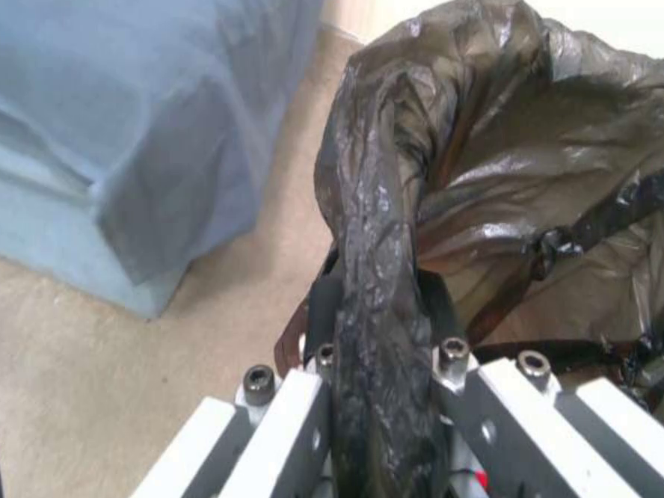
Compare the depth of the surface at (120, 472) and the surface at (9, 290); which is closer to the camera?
The surface at (120, 472)
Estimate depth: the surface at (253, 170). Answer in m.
0.418 m
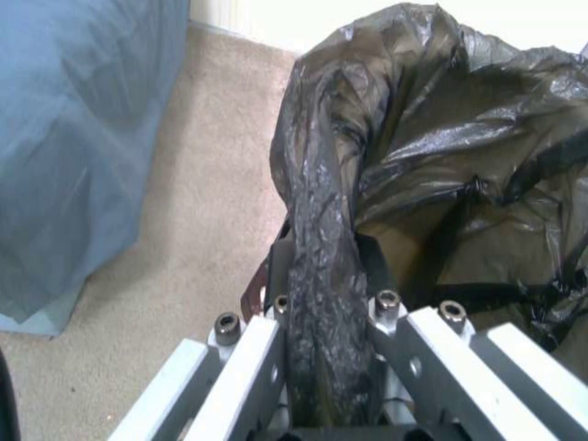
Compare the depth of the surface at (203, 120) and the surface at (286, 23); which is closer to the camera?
The surface at (203, 120)
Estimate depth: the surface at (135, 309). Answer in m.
0.468 m
